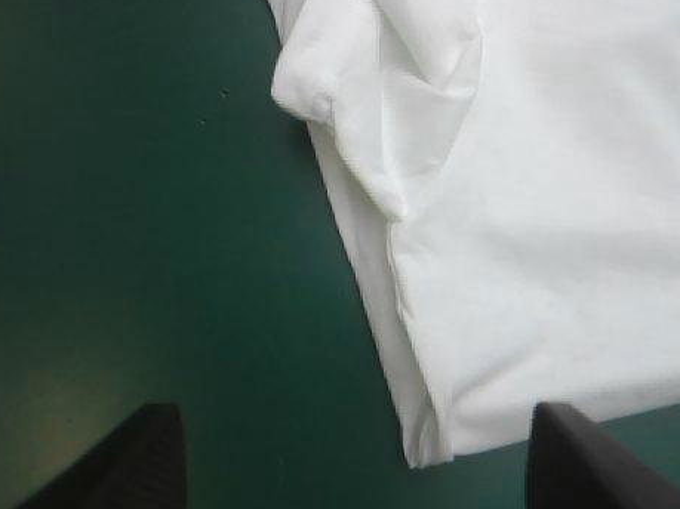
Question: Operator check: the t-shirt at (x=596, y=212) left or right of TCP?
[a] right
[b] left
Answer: [a] right

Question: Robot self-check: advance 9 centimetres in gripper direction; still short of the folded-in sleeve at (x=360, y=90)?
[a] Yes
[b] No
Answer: [a] Yes

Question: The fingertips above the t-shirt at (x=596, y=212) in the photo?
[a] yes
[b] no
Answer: [b] no

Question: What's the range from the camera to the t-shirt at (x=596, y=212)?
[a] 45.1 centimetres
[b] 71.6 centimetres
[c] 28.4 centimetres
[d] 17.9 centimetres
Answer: [c] 28.4 centimetres

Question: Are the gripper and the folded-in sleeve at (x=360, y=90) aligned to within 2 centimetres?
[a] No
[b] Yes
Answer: [a] No

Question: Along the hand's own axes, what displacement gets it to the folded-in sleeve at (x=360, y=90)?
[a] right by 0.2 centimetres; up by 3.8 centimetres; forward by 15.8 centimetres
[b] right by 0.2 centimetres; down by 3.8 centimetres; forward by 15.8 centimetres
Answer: [a] right by 0.2 centimetres; up by 3.8 centimetres; forward by 15.8 centimetres

